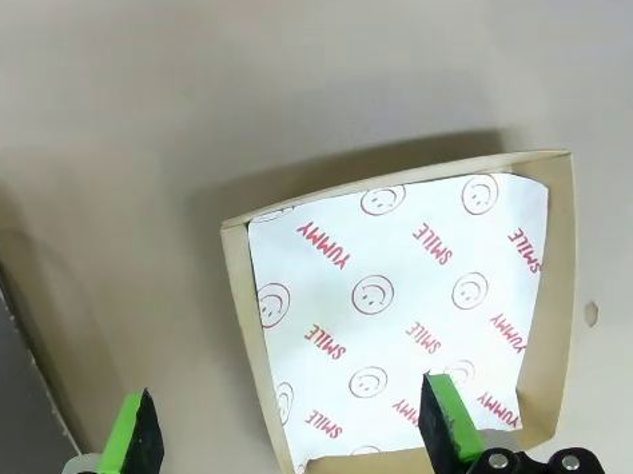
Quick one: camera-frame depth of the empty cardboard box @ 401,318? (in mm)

Close to 201 mm.

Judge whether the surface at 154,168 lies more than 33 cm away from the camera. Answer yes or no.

No.

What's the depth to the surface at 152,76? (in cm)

It's 16.1 cm away.

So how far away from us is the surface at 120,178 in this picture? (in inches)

That's 6.6 in.

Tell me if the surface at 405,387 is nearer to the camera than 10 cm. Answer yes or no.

No.

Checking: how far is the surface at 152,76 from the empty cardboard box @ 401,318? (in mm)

~138 mm

